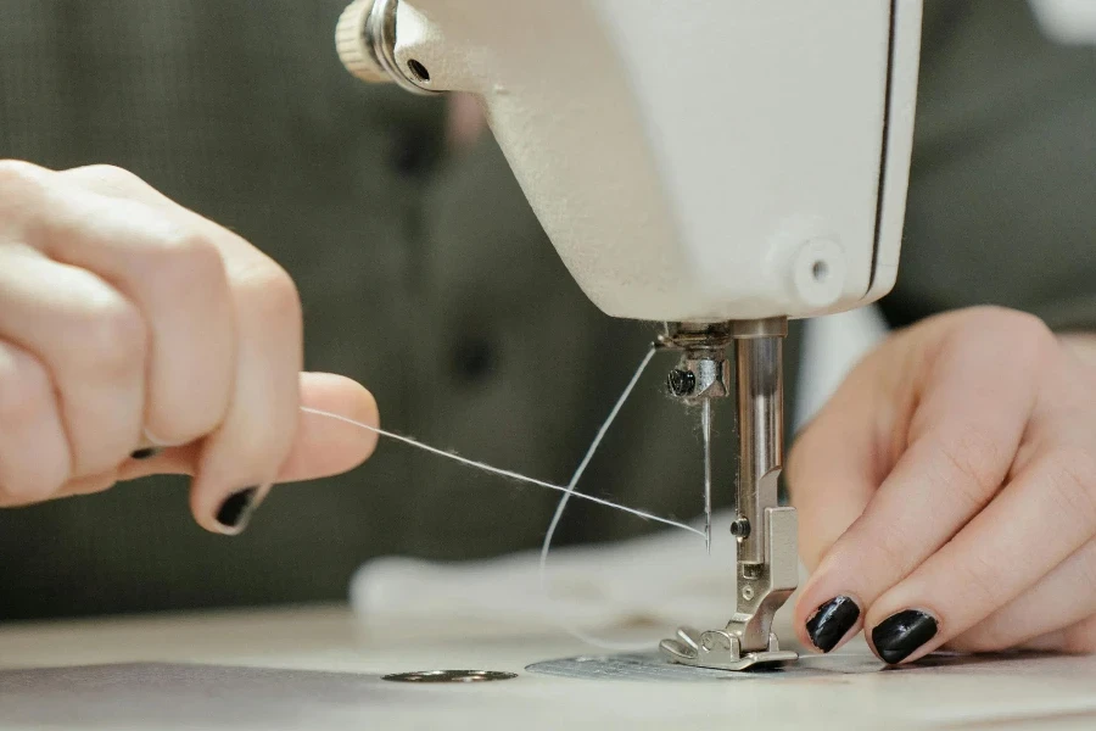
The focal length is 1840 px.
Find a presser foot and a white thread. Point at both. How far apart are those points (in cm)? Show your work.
Presser foot: pixel (721, 651), depth ~ 38.9 cm
White thread: pixel (553, 486), depth ~ 38.9 cm
Difference in the image plane ~ 5.0 cm
Depth difference = 38.9 - 38.9 = 0.0 cm
Distance = sqrt(difference in the image plane**2 + depth difference**2) = sqrt(5.0**2 + 0.0**2) = 5.0 cm
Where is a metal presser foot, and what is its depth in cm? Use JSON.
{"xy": [754, 489], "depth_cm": 38.7}
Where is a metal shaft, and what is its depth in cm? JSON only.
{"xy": [758, 436], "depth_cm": 38.8}
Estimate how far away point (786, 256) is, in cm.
36.9
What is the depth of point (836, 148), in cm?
37.3
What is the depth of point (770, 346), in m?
0.39
